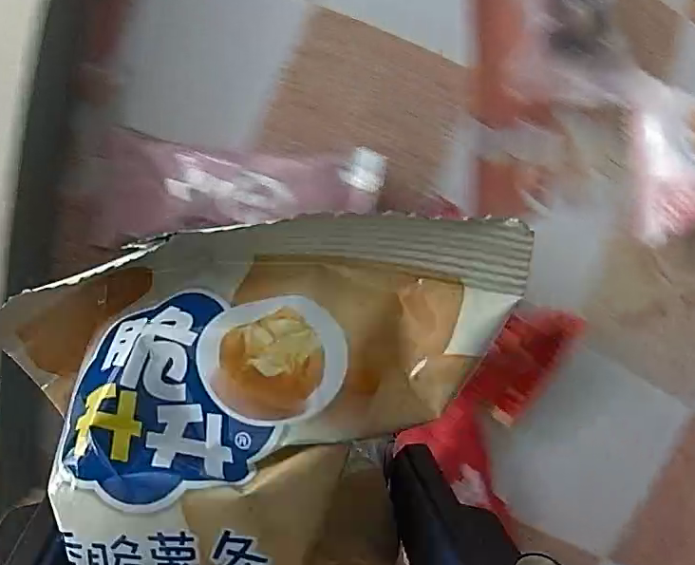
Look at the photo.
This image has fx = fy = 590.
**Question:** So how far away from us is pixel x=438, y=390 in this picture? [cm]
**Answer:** 8.9cm

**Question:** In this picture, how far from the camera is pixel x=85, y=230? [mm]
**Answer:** 197mm

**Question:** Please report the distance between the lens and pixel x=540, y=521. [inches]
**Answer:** 7.7in

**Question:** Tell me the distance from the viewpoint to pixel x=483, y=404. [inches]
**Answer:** 7.5in

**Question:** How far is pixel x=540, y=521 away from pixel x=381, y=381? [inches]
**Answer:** 5.8in

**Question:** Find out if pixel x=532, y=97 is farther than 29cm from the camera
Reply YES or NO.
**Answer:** NO

